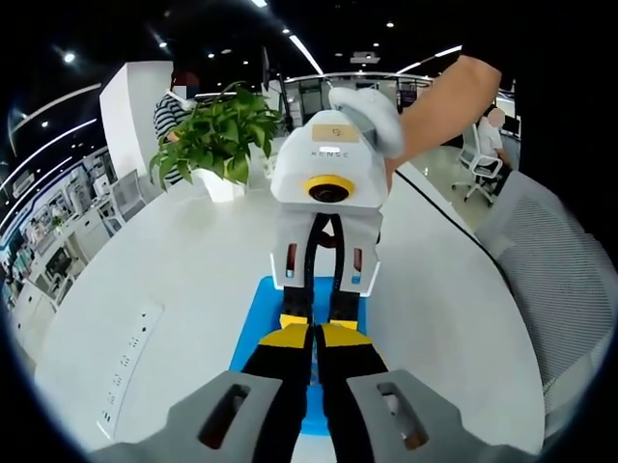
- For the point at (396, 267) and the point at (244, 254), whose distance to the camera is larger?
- the point at (244, 254)
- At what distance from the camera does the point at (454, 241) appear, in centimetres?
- 31.4 centimetres
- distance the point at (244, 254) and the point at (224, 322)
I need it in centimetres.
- 14.8 centimetres
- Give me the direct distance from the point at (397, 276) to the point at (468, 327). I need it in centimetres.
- 13.4 centimetres
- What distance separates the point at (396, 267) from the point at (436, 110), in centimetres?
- 23.0 centimetres
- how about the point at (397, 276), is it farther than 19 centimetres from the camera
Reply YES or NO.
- YES
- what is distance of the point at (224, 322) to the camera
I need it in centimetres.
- 24.4 centimetres
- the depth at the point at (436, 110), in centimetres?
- 17.5 centimetres
